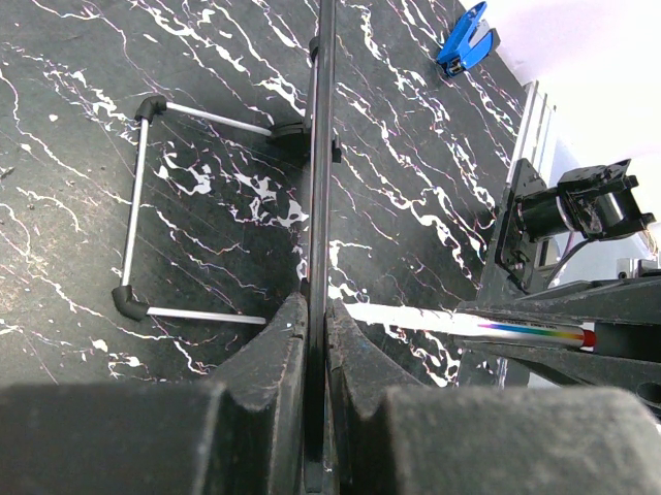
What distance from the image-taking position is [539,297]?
0.23 meters

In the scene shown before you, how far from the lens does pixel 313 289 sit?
0.438 feet

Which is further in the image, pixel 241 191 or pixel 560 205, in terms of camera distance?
pixel 560 205

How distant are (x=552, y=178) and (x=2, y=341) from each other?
0.73 metres

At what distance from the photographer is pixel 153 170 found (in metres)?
0.31

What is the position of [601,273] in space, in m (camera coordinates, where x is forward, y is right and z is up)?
(0.744, 0.451, -0.044)

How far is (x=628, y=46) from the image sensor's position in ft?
2.17

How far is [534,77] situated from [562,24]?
0.10 m

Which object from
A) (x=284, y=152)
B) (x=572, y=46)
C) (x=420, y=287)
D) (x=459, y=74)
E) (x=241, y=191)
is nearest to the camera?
(x=241, y=191)

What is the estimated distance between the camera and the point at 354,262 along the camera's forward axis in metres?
0.41

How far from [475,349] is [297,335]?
138 mm

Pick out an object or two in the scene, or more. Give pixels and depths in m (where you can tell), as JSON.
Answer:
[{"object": "blue clip", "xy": [463, 42], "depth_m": 0.583}, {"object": "wire stand", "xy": [134, 206]}]

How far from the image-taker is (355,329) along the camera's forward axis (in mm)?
109

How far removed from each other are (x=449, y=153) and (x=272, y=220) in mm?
284

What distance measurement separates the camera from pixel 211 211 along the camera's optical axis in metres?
0.33

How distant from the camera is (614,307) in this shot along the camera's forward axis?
0.613 feet

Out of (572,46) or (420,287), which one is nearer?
(420,287)

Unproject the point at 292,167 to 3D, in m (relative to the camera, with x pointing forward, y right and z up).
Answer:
(0.390, -0.033, 0.070)
